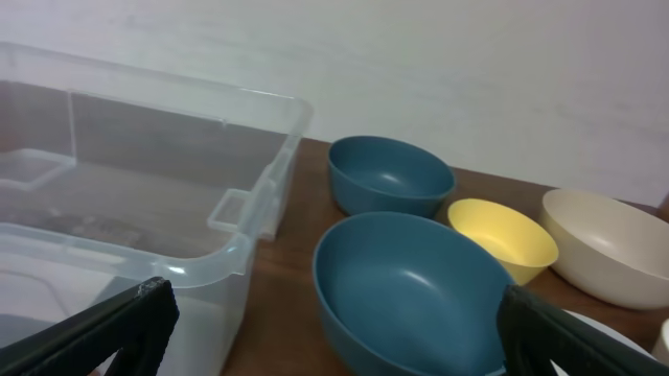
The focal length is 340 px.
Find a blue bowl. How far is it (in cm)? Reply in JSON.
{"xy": [389, 178], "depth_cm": 50.5}
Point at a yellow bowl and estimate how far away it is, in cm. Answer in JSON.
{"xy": [491, 224], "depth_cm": 42.9}
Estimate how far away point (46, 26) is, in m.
0.558
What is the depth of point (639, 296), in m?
0.344
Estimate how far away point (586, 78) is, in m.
0.516
